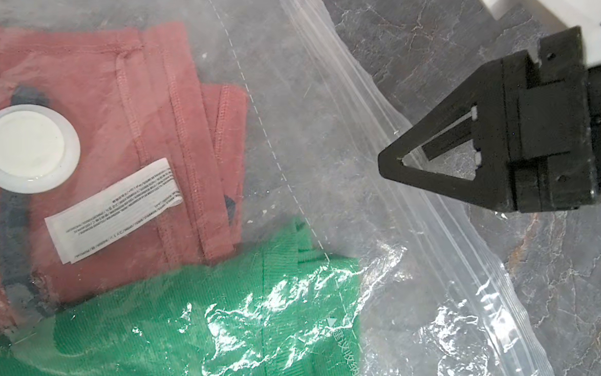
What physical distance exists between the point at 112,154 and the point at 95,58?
0.08 metres

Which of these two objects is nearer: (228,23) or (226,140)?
(226,140)

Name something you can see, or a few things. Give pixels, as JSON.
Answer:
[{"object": "zip-seal strip", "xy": [472, 266]}]

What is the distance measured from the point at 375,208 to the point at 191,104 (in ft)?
0.53

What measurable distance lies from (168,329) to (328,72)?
0.23 m

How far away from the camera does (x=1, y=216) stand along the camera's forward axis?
7.91 inches

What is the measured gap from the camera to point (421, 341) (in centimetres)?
24.8

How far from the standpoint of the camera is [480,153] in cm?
16.6

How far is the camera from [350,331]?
22.6cm

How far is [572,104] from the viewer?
144 millimetres

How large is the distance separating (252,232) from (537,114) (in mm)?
168

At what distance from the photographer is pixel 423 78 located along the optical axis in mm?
336

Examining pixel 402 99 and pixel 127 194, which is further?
pixel 402 99

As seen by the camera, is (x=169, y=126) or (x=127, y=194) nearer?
(x=127, y=194)

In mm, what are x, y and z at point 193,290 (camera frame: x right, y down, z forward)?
(-65, 58, 199)

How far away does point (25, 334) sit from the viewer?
0.593 feet

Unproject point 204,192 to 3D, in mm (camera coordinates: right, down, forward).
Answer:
(-70, 4, 242)

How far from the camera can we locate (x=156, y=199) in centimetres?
23.1
